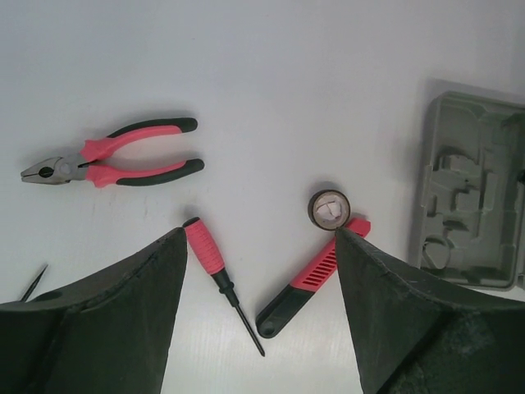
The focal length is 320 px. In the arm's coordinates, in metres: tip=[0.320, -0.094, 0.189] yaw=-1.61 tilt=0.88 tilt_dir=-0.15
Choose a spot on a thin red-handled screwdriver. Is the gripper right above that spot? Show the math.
Thin red-handled screwdriver: pixel (201, 241)
Spot straight below the gripper: (238, 215)
Error right in the picture ≈ -0.036 m
Error up in the picture ≈ -0.022 m
Picture right, in the arm's axes = (cos(yaw), sin(yaw)) = (cos(-1.61), sin(-1.61)) = (-0.039, -0.999)
Picture up, in the arm's axes = (-sin(yaw), cos(yaw)) = (0.999, -0.039)
Move = error right × picture right + error up × picture up = -0.036 × (-0.039, -0.999) + (-0.022) × (0.999, -0.039) = (-0.021, 0.037) m
Goal = tip + move = (0.320, -0.094) + (-0.021, 0.037) = (0.299, -0.057) m
Length of the move = √((-0.021)² + 0.037²) = 0.043 m
Lined up (within 0.02 m)? 0.043 ≥ 0.02, so no
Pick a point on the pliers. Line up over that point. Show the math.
Pliers: pixel (80, 166)
Spot straight below the gripper: (238, 215)
Error right in the picture ≈ -0.145 m
Error up in the picture ≈ 0.047 m
Picture right, in the arm's axes = (cos(yaw), sin(yaw)) = (cos(-1.61), sin(-1.61)) = (-0.039, -0.999)
Picture up, in the arm's axes = (-sin(yaw), cos(yaw)) = (0.999, -0.039)
Move = error right × picture right + error up × picture up = -0.145 × (-0.039, -0.999) + 0.047 × (0.999, -0.039) = (0.053, 0.143) m
Goal = tip + move = (0.320, -0.094) + (0.053, 0.143) = (0.373, 0.049) m
Length of the move = √(0.053² + 0.143²) = 0.153 m
Lined up to begin with (within 0.02 m)? 0.153 ≥ 0.02, so no
